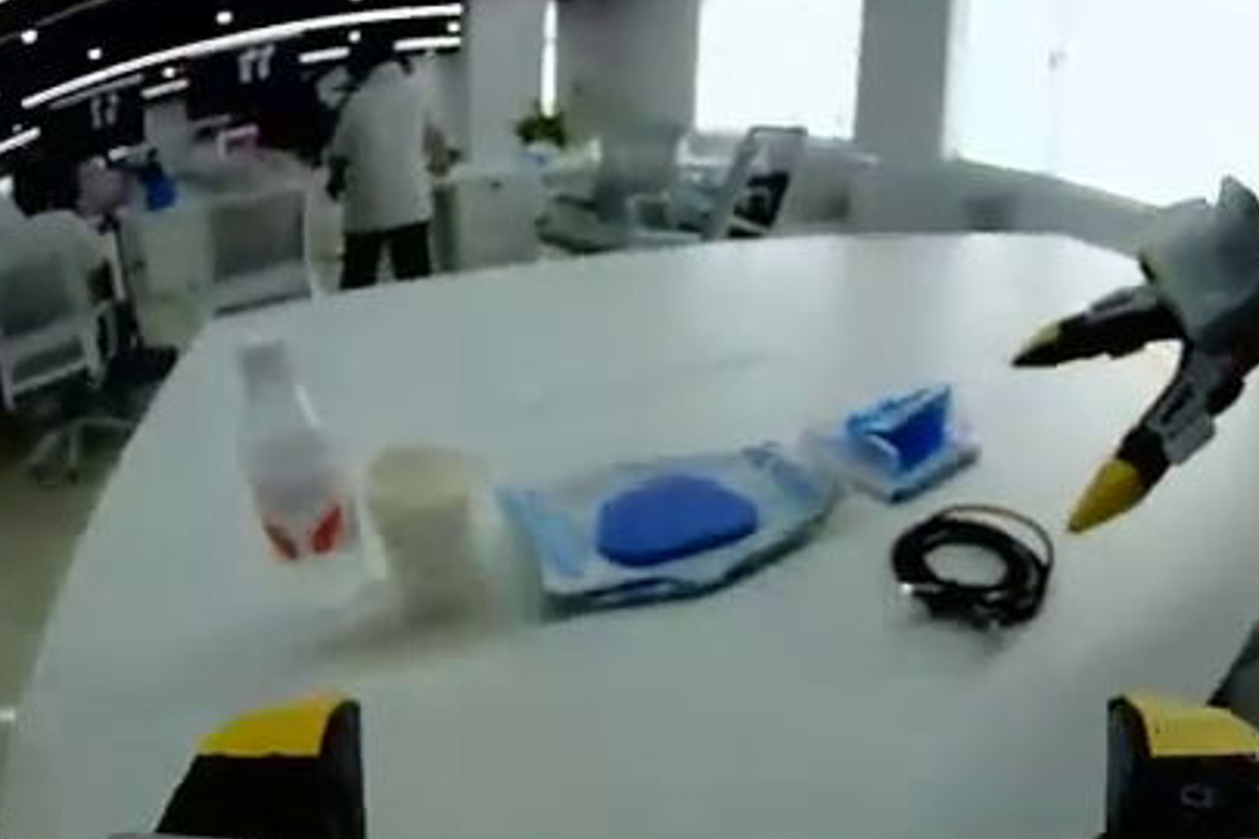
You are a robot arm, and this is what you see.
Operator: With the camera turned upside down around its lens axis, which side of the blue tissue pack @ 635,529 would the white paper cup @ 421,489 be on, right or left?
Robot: right
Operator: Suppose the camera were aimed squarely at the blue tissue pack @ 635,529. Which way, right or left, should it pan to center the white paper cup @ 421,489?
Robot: left
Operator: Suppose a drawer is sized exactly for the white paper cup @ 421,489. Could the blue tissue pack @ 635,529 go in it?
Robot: no
